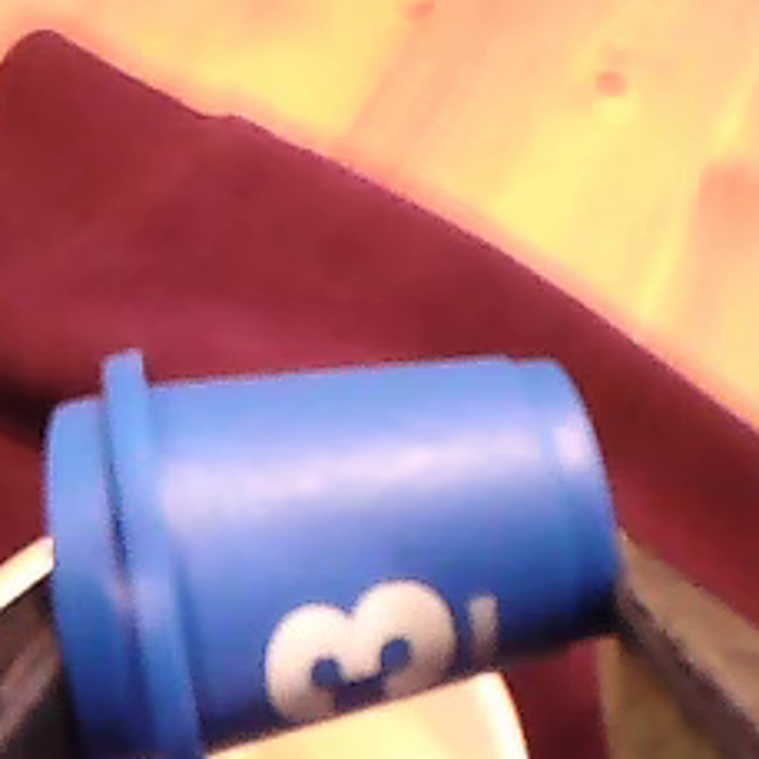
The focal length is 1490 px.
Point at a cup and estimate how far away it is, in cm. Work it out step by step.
Pixel: (286, 548)
Edge pixels: (54, 575), (618, 575)
Apparent size = 618 - 54 = 564 px
Physical size ≈ 4.5 cm
Depth = focal length * physical size / apparent size = 1490 * 4.5 / 564 = 11.9 cm
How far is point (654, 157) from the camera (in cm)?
40.5
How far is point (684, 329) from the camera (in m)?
0.363
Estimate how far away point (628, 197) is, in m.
0.394
